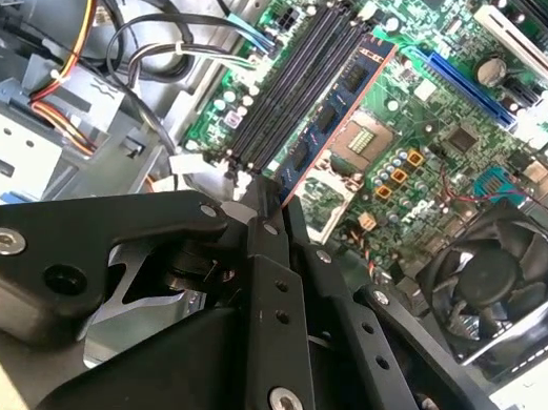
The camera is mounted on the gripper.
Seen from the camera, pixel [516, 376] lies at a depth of 25 cm.
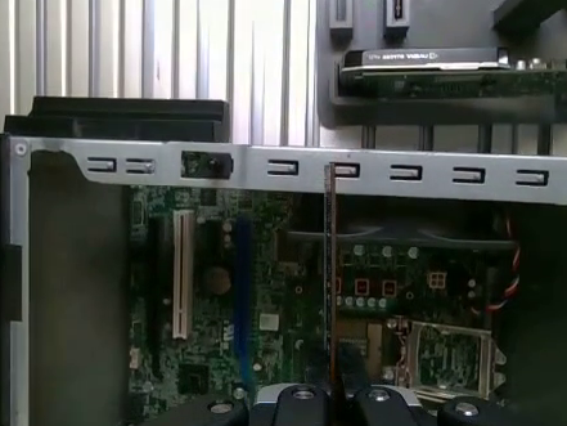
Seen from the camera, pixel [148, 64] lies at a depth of 36 cm.
